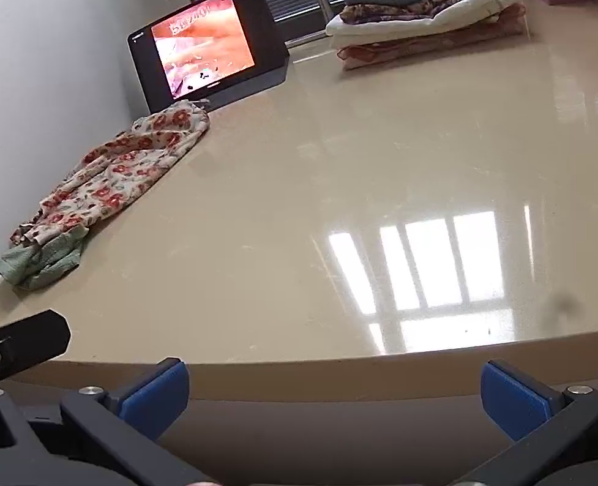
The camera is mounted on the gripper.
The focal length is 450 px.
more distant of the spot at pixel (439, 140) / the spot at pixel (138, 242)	The spot at pixel (138, 242).
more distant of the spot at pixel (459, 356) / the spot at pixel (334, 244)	The spot at pixel (334, 244).
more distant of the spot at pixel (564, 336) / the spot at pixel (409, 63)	The spot at pixel (409, 63).
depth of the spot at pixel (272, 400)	263 mm.
